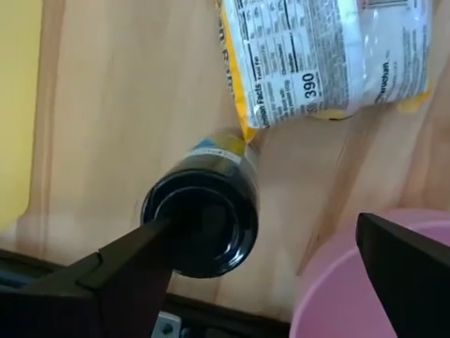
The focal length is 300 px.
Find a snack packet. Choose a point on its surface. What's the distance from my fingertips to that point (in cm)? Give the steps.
Where the fingertips would meet: at (269, 225), depth: about 11.0 cm
Snack packet: at (328, 56), depth: about 14.4 cm
Forward = object depth - fingertip depth = 14.4 - 11.0 = 3.4 cm
Right of the fingertips: about 3.1 cm
Down from the fingertips: about -7.4 cm
Straight-line distance = sqrt(forward^2 + right^2 + down^2) = sqrt(3.4^2 + 3.1^2 + (-7.4)^2) = 8.7 cm
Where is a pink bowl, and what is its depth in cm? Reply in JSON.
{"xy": [344, 296], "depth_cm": 20.3}
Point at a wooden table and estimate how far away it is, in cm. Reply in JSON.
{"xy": [127, 94], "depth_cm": 20.2}
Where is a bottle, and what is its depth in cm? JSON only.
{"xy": [202, 221], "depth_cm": 10.5}
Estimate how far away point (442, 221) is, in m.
0.139
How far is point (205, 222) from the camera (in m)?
0.105
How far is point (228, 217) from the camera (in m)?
0.104
